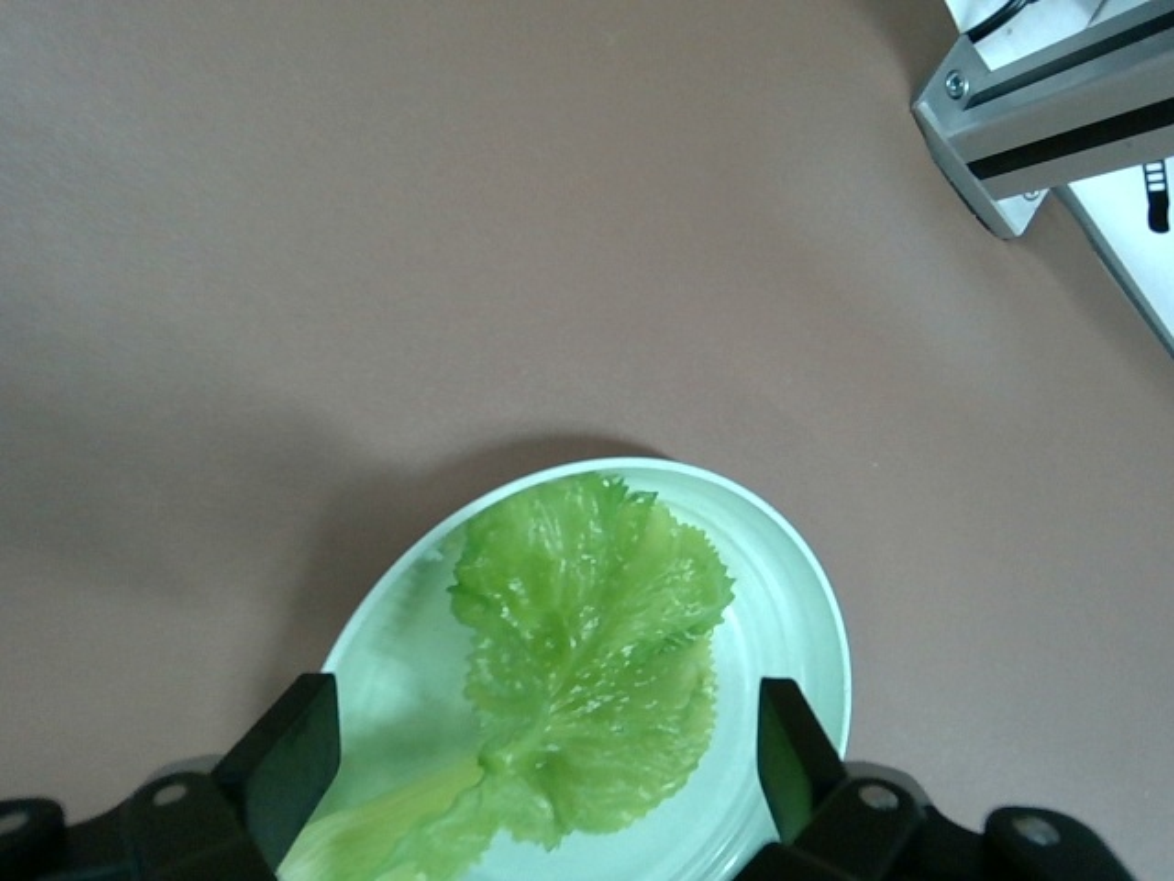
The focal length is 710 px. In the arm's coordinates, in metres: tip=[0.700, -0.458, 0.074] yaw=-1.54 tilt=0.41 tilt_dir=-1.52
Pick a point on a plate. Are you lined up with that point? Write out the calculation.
Plate: at (397, 656)
Where the gripper would land: (484, 641)
Offset right in the picture ≈ -0.025 m
Offset up in the picture ≈ -0.004 m
Picture right, in the arm's axes = (cos(yaw), sin(yaw)) = (cos(-1.54), sin(-1.54)) = (0.031, -1.000)
Picture up, in the arm's axes = (-sin(yaw), cos(yaw)) = (1.000, 0.031)
Move = offset right × picture right + offset up × picture up = -0.025 × (0.031, -1.000) + (-0.004) × (1.000, 0.031) = (-0.005, 0.025) m
Target = tip + move = (0.700, -0.458) + (-0.005, 0.025) = (0.695, -0.433) m
Length of the move = √((-0.005)² + 0.025²) = 0.025 m
Lined up (within 0.02 m)? 0.025 ≥ 0.02, so no
